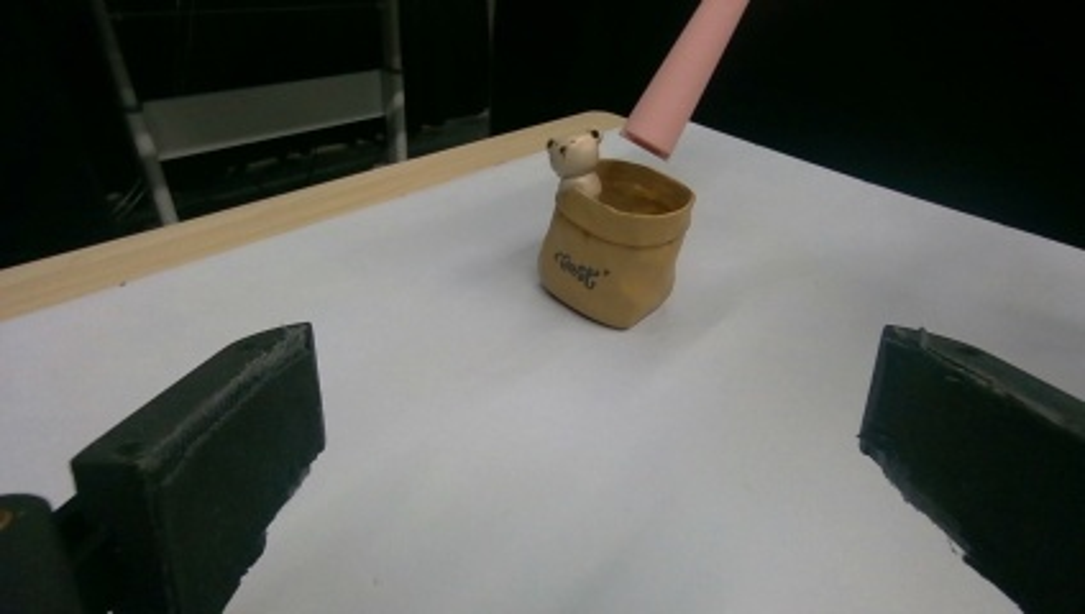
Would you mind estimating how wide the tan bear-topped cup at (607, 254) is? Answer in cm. 7.4
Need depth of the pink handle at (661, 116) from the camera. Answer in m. 0.270
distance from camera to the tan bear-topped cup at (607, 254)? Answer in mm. 307
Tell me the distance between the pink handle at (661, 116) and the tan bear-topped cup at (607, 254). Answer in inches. 3.0
